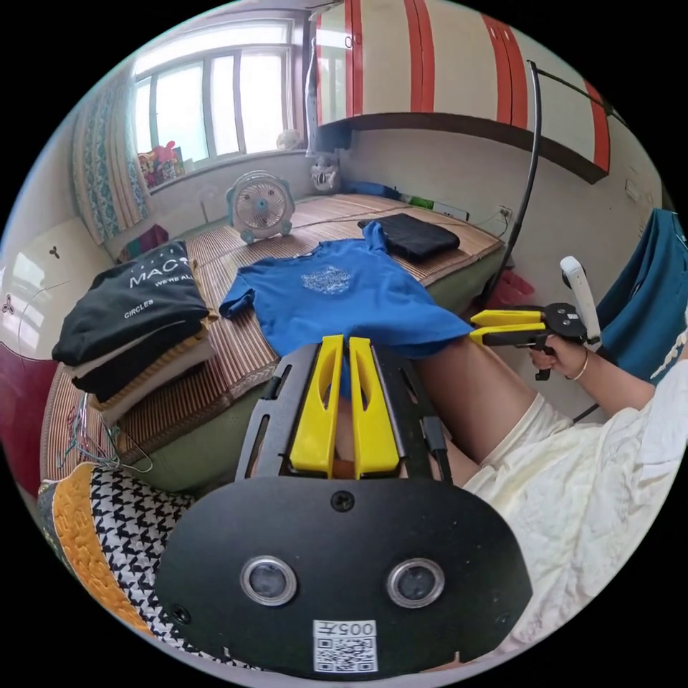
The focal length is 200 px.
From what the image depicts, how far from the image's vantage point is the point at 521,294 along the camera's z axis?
1150 mm

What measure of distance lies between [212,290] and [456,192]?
2095 mm

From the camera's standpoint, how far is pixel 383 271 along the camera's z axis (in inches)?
27.70

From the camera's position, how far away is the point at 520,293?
1.150 m

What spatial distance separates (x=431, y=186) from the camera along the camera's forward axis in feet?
4.996

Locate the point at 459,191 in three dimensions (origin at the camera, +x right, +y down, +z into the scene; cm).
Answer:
(103.8, -144.1, 135.9)

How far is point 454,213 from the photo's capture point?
1528 millimetres

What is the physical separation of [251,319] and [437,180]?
210.6 cm

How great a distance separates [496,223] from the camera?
1.261 meters

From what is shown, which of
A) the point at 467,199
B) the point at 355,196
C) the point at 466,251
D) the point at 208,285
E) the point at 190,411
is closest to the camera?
the point at 190,411

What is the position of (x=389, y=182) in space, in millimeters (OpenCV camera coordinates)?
(483, -1858, 1794)

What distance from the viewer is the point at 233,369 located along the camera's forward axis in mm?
467

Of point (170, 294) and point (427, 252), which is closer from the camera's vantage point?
point (170, 294)

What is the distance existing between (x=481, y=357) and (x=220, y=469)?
66.0cm

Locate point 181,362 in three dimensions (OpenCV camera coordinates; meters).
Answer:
(-0.390, 0.035, 0.384)

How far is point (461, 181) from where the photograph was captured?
1.276 meters

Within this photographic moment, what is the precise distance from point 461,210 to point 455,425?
1.992 meters

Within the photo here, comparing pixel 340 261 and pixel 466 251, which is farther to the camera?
pixel 466 251

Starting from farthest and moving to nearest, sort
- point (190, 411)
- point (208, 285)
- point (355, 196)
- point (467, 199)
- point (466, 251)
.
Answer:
point (355, 196), point (467, 199), point (466, 251), point (208, 285), point (190, 411)

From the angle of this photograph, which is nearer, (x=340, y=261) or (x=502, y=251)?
(x=340, y=261)

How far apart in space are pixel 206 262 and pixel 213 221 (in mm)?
1236

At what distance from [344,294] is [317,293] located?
0.300 feet

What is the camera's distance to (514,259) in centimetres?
129.0
